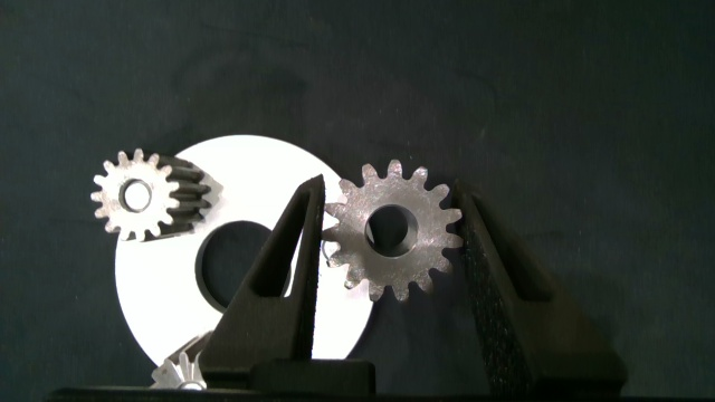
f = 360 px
Euclidean the star-toothed gear located at (183, 369)–the spot at pixel (311, 259) (inches): 4.6
Distance (the white disc located at (268, 168), the spot at pixel (431, 199)) (inches): 4.1
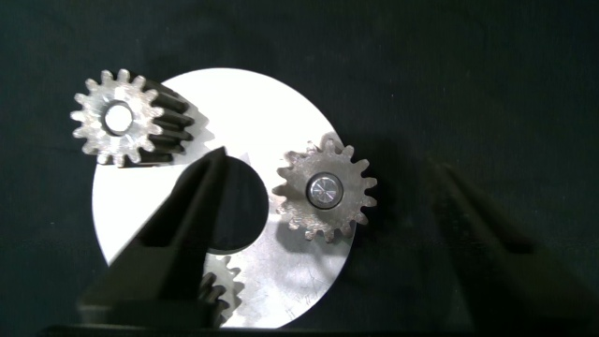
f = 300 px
Euclidean the taller gear located at (118, 118)–the spot at pixel (419, 81) (inches): 5.7
Distance (the grey gear located at (322, 191), the spot at pixel (13, 171)) (inches): 7.0
